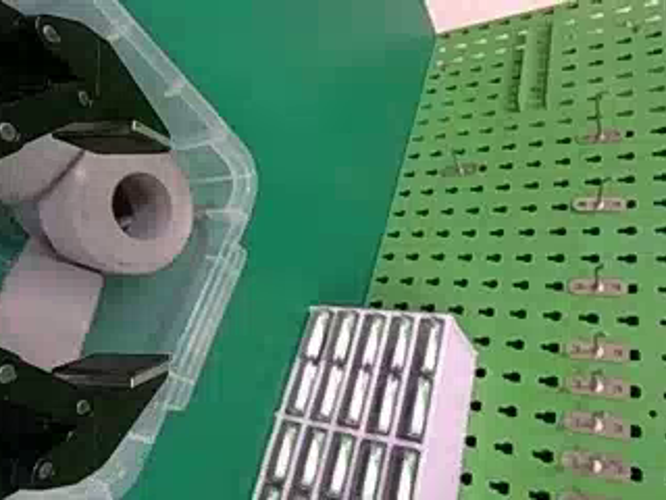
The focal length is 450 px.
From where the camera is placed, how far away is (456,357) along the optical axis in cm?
58.9

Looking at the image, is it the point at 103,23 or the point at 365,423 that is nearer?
the point at 103,23

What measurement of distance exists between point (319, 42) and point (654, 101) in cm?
58.8

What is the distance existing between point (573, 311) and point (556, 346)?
0.191 ft

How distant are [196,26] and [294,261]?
31.8 cm

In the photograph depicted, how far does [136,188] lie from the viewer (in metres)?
0.36

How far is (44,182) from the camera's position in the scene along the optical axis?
0.971ft

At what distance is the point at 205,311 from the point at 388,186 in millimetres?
625

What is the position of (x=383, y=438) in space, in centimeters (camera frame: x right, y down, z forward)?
(6.1, 22.3, 52.6)

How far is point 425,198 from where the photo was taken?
0.88 metres

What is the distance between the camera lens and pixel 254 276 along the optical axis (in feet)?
1.93

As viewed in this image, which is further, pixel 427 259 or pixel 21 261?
pixel 427 259

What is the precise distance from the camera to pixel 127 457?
0.952 ft

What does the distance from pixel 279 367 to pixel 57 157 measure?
0.41 m

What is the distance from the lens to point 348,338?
616mm

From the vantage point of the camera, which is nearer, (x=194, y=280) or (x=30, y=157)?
(x=30, y=157)

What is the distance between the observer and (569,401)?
22.89 inches

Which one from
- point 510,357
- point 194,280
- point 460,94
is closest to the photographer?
point 194,280

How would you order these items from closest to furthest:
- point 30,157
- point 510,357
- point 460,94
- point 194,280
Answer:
1. point 30,157
2. point 194,280
3. point 510,357
4. point 460,94

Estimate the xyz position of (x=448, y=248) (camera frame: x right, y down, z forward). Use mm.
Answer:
(208, -2, 797)

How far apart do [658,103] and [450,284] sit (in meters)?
0.48

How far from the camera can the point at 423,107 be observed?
1.02 metres

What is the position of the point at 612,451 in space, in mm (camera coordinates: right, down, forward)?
(348, 250, 530)
